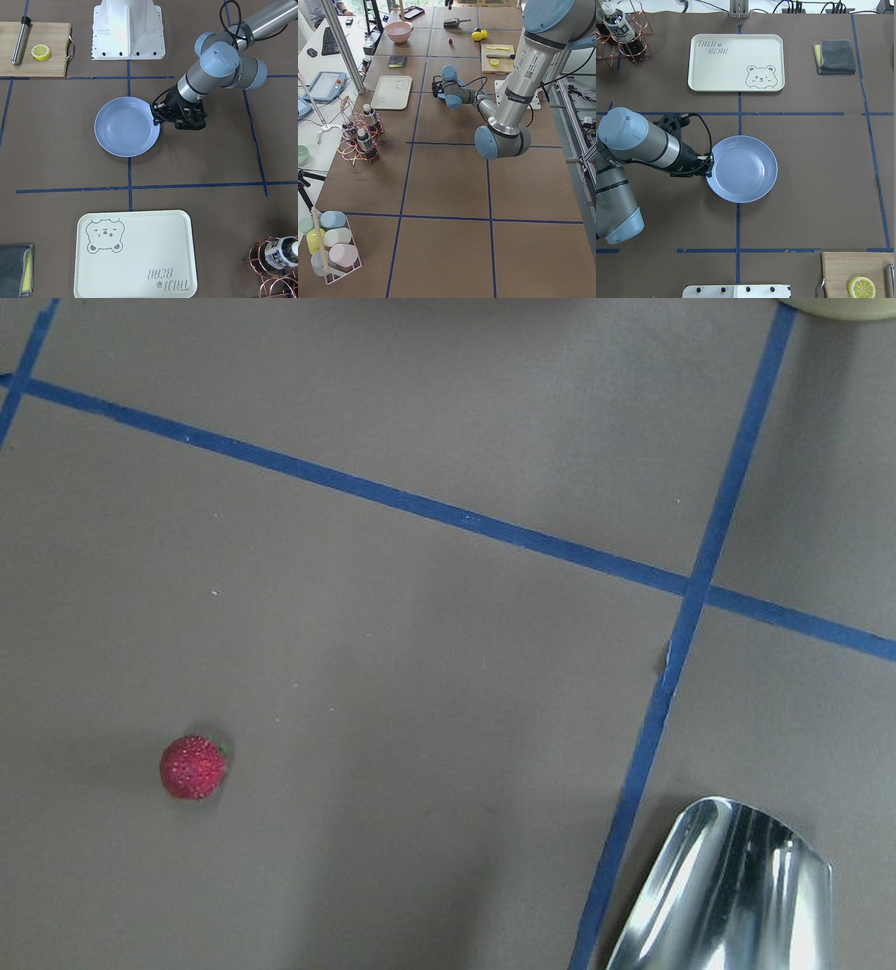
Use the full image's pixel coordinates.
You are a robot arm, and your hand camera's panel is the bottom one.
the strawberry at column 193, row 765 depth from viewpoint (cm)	31.7
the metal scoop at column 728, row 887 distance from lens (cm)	30.3
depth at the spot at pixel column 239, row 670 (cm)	34.7
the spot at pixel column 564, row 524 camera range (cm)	33.7
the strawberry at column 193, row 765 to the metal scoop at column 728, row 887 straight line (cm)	26.2
